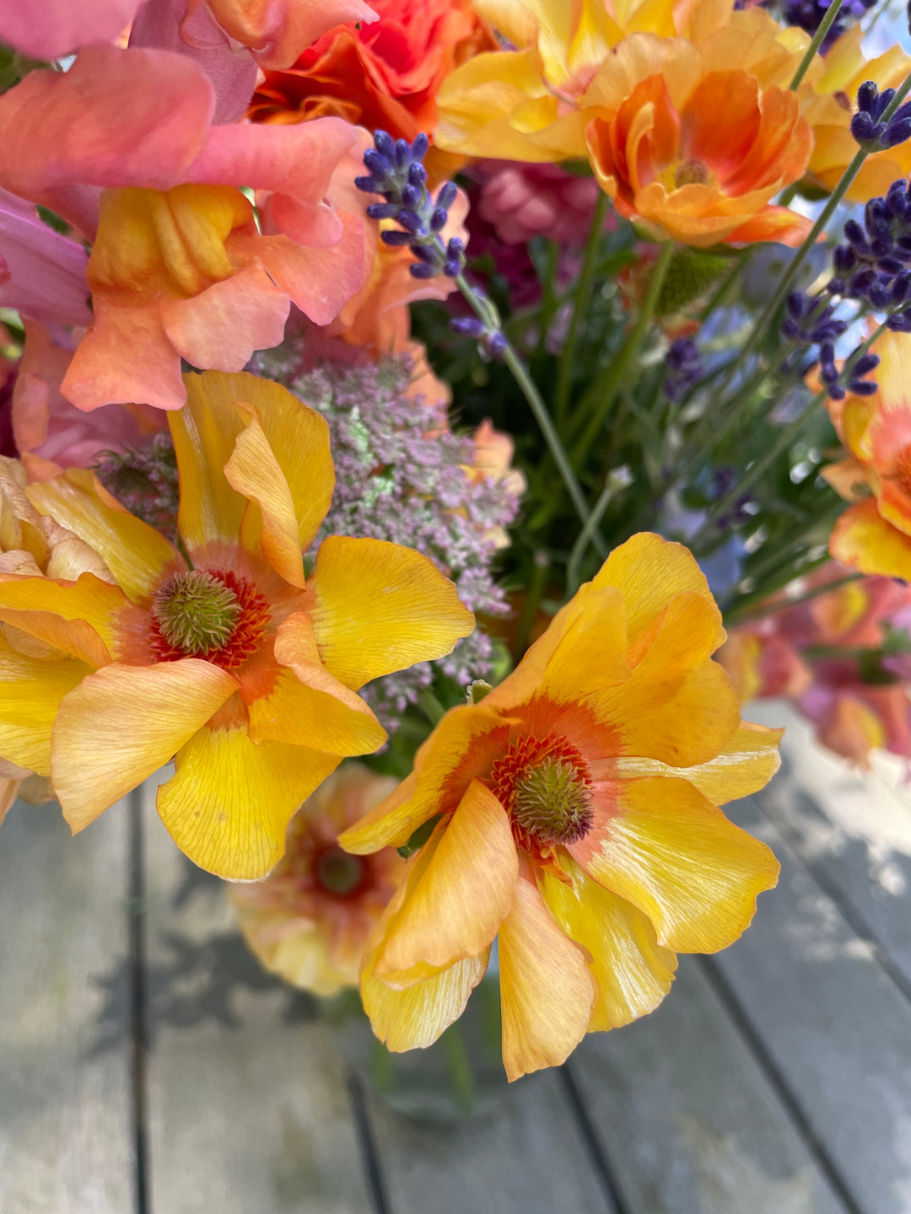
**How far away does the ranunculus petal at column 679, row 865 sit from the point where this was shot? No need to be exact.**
Around 0.14 m

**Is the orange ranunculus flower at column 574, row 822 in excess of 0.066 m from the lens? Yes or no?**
Yes

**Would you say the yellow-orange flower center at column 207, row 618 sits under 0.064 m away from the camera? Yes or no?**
No

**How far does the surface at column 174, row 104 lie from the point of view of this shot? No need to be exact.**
Around 0.11 m

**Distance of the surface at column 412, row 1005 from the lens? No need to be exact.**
Around 0.13 m

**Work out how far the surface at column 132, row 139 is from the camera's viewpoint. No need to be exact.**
Around 0.11 m

